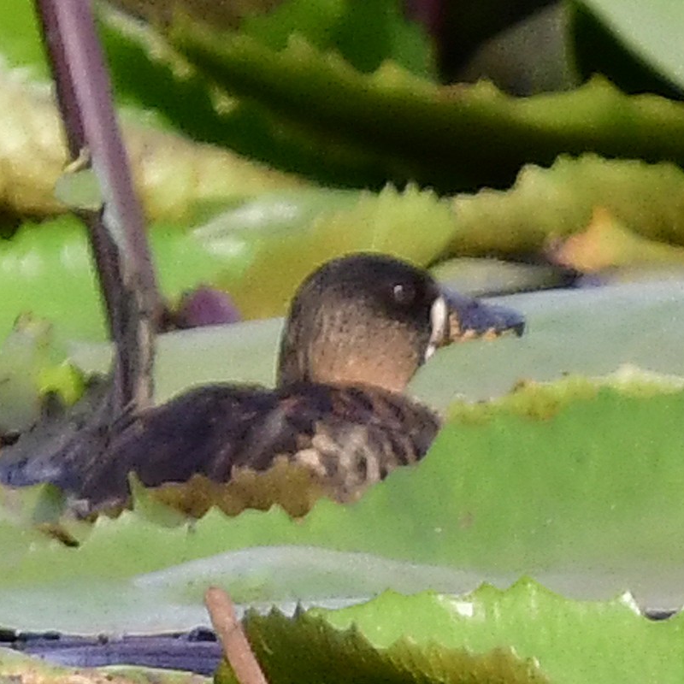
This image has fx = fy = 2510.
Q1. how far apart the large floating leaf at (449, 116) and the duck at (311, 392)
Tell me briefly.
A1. Best guess: 0.35m.

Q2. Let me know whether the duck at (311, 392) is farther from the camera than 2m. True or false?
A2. false

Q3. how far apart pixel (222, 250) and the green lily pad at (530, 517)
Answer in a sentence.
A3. It comes to 0.50m.

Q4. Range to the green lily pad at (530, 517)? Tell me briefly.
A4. Approximately 0.96m.

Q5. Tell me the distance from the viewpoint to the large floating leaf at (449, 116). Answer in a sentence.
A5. The depth is 1.41m.

